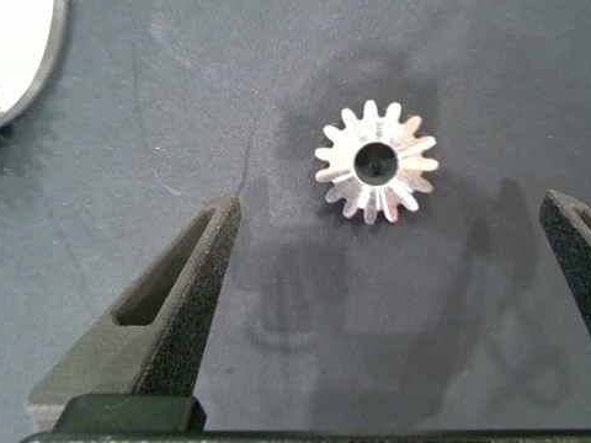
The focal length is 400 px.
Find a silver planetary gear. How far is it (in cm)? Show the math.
Position in the image: (377, 166)
Edge pixels: (329, 162), (437, 162)
Span in the image = 437 - 329 = 108 px
Real span ≈ 3.8 cm
Depth = focal length · real span / span in the image = 400 · 3.8 / 108 = 14.1 cm
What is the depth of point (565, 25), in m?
0.15
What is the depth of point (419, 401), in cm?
19.5
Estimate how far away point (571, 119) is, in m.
0.15
